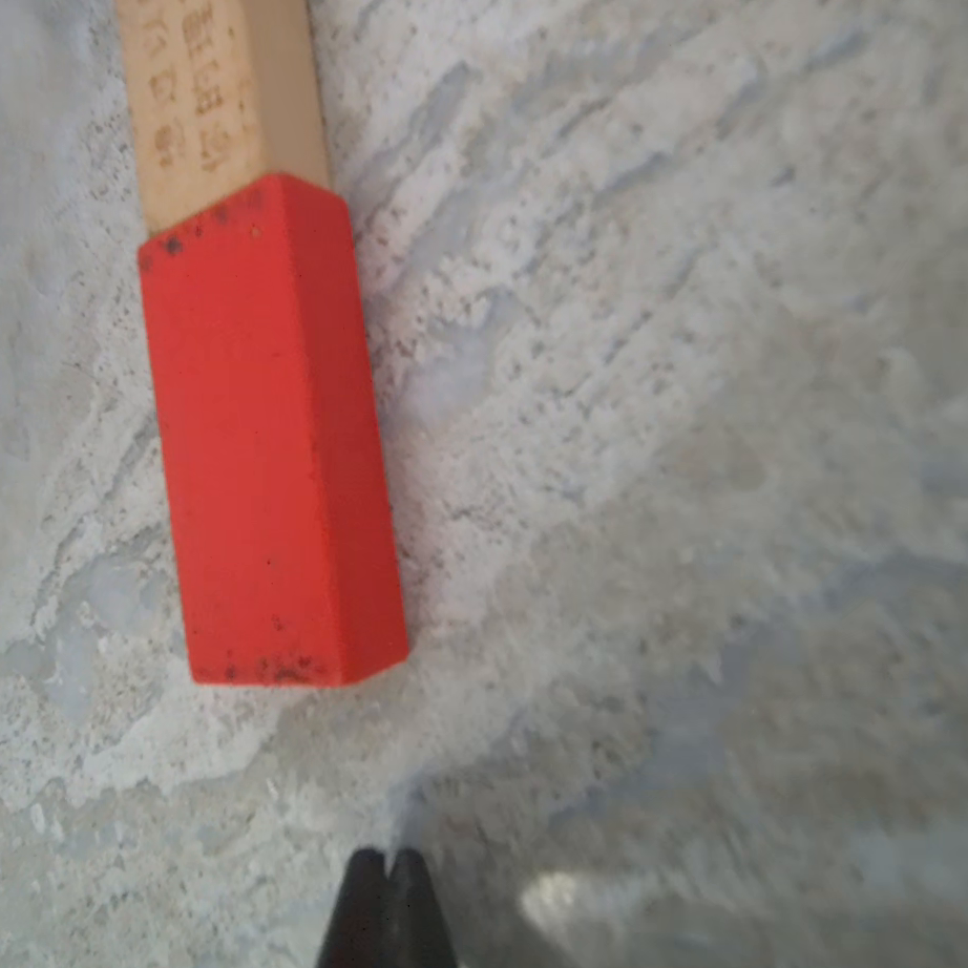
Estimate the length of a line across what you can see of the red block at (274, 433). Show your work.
True size ~ 3.1 cm
Edge pixels: (162, 449), (376, 420)
Size in pixels = sqrt((376 - 162)**2 + (449 - 420)**2) = 216 px
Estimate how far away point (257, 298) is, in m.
0.091
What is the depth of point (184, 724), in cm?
12.5
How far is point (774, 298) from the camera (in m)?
0.071
